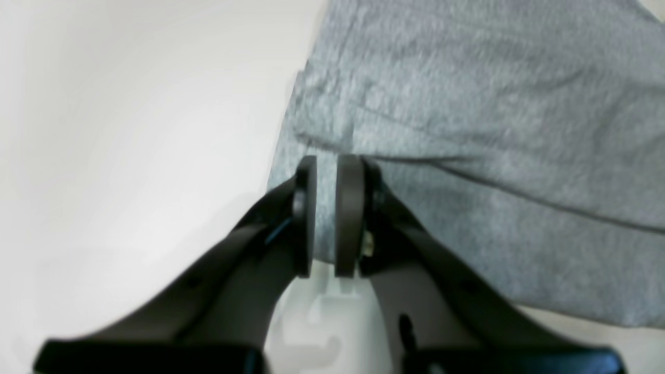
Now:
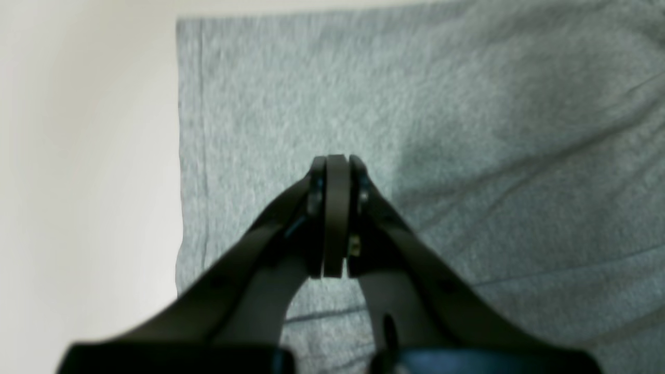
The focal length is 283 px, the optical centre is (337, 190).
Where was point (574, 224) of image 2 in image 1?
[621, 358]
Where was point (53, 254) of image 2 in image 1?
[67, 220]
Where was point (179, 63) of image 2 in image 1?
[305, 48]
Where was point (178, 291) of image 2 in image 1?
hidden
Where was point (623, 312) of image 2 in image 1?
out of view
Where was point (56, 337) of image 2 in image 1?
[35, 335]
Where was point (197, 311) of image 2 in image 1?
on the gripper
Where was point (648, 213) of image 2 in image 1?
out of view
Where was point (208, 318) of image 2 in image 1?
on the gripper
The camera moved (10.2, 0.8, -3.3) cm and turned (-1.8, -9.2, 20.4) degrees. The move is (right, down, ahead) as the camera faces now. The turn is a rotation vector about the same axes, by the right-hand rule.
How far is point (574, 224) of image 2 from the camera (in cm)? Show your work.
Same point in image 1: (621, 358)
Lens distortion: too large to triangulate
Depth ≈ 20.5 cm
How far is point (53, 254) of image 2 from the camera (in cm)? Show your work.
Same point in image 1: (67, 220)
Lens distortion: small
With the camera's turn undone = (67, 220) rotated by (1.8, 9.2, -20.4) degrees = (165, 282)
Parallax in x = 165 - 53 = 112 px
Pixels from centre = 165 - 337 = -172 px
Depth = (focal length · move right - pixels from centre · move ahead) / parallax = (283 · 10.2 - (-172) · (-3.3)) / 112 = (2886.6 - 567.6) / 112 = 2319 / 112 = 20.7 cm
